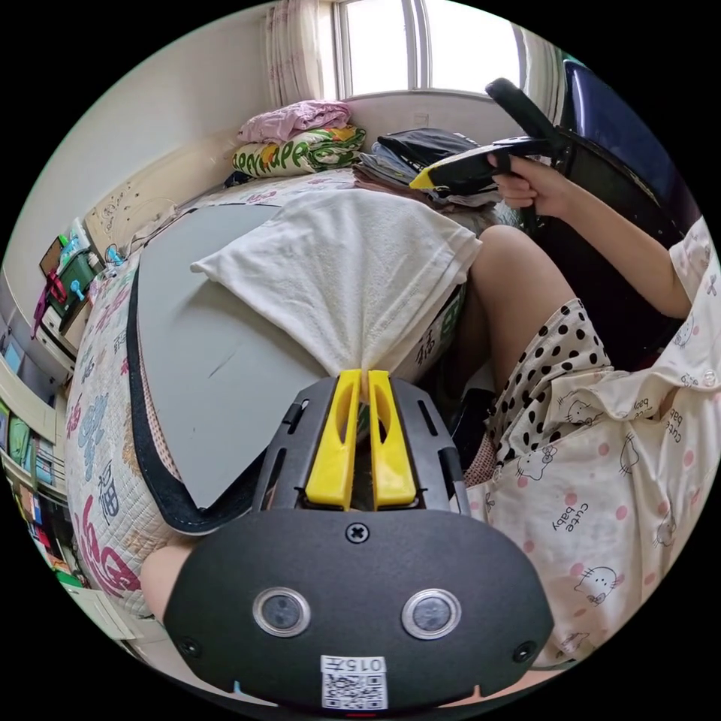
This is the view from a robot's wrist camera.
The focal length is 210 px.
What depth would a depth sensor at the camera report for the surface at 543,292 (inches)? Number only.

13.9

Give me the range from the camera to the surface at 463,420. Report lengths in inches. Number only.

18.6

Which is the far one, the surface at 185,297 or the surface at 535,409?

surface at 185,297

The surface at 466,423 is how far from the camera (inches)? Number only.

18.4

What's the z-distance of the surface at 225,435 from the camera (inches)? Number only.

9.4

